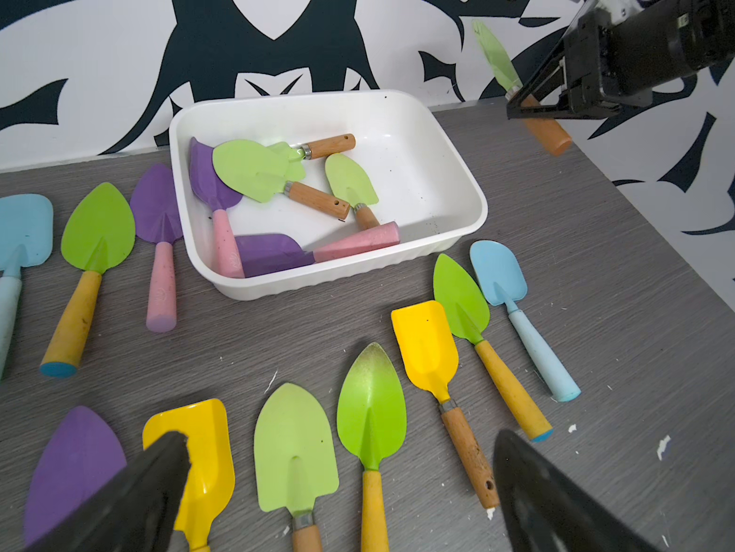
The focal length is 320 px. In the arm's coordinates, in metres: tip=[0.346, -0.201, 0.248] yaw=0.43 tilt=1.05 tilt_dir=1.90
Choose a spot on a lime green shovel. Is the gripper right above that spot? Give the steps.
Lime green shovel: pixel (297, 476)
Spot straight below the gripper: (292, 475)
Error right in the image ≈ 0.004 m
Error up in the image ≈ -0.001 m
Image right, in the arm's axes = (cos(yaw), sin(yaw)) = (cos(0.43), sin(0.43)) = (0.909, 0.417)
Image up, in the arm's axes = (-sin(yaw), cos(yaw)) = (-0.417, 0.909)
Move = error right × image right + error up × image up = 0.004 × (0.909, 0.417) + (-0.001) × (-0.417, 0.909) = (0.004, 0.001) m
New position = tip + move = (0.346, -0.201) + (0.004, 0.001) = (0.350, -0.200) m
Distance to move = √(0.004² + 0.001²) = 0.004 m
Lined up (within 0.02 m)? 0.004 < 0.02, so yes
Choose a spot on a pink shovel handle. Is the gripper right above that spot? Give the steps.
Pink shovel handle: pixel (162, 291)
Spot straight below the gripper: (292, 475)
Error right in the image ≈ -0.141 m
Error up in the image ≈ 0.147 m
Image right, in the arm's axes = (cos(yaw), sin(yaw)) = (cos(0.43), sin(0.43)) = (0.909, 0.417)
Image up, in the arm's axes = (-sin(yaw), cos(yaw)) = (-0.417, 0.909)
Move = error right × image right + error up × image up = -0.141 × (0.909, 0.417) + 0.147 × (-0.417, 0.909) = (-0.189, 0.075) m
New position = tip + move = (0.346, -0.201) + (-0.189, 0.075) = (0.157, -0.126) m
Distance to move = √((-0.189)² + 0.075²) = 0.203 m
Lined up (within 0.02 m)? 0.203 ≥ 0.02, so no
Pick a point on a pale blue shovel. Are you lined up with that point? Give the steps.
Pale blue shovel: pixel (498, 272)
Spot straight below the gripper: (292, 475)
Error right in the image ≈ 0.265 m
Error up in the image ≈ 0.223 m
Image right, in the arm's axes = (cos(yaw), sin(yaw)) = (cos(0.43), sin(0.43)) = (0.909, 0.417)
Image up, in the arm's axes = (-sin(yaw), cos(yaw)) = (-0.417, 0.909)
Move = error right × image right + error up × image up = 0.265 × (0.909, 0.417) + 0.223 × (-0.417, 0.909) = (0.148, 0.313) m
New position = tip + move = (0.346, -0.201) + (0.148, 0.313) = (0.494, 0.112) m
Distance to move = √(0.148² + 0.313²) = 0.346 m
Lined up (within 0.02 m)? 0.346 ≥ 0.02, so no
